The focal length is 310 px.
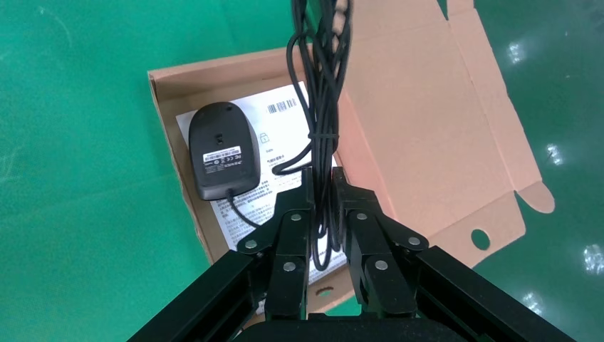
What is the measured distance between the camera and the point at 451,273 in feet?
0.283

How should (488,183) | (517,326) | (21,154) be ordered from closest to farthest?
(517,326)
(21,154)
(488,183)

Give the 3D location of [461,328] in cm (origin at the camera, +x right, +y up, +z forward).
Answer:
(4.2, -4.1, 8.3)

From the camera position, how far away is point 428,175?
0.327 meters

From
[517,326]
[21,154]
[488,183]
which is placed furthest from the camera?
[488,183]

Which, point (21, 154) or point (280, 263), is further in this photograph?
point (21, 154)

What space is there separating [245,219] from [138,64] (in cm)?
18.6

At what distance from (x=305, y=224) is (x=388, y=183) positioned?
0.216 m

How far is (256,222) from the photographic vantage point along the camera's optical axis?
1.012ft

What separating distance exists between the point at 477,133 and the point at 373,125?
0.462ft

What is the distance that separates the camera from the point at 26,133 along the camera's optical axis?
0.845 ft

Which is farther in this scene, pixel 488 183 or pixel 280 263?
pixel 488 183

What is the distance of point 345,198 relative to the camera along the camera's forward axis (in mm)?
128

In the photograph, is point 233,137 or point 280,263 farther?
point 233,137

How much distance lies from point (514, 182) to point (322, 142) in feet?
1.118

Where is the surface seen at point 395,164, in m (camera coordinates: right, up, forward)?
(0.093, 0.010, 0.315)

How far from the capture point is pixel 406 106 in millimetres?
331

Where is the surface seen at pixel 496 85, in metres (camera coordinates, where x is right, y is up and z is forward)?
(0.246, 0.114, 0.394)

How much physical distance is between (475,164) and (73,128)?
40.8 centimetres

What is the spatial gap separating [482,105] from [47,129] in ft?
1.486

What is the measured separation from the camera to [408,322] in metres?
0.066

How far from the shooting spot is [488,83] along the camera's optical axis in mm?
387

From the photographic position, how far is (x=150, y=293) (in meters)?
0.271
